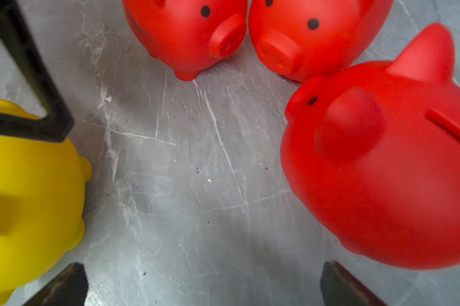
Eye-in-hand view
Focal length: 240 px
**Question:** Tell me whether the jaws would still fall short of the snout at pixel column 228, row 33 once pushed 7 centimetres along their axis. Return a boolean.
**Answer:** True

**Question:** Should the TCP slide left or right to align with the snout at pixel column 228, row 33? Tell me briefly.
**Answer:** Right, as far as I can tell.

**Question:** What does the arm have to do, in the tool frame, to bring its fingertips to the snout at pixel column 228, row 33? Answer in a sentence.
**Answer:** It's 1.8 centimetres right, 7.3 centimetres up and 14.5 centimetres forward in the gripper's frame.

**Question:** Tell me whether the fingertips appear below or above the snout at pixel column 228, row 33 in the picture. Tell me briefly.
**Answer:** In the picture, the fingertips are below the snout at pixel column 228, row 33.

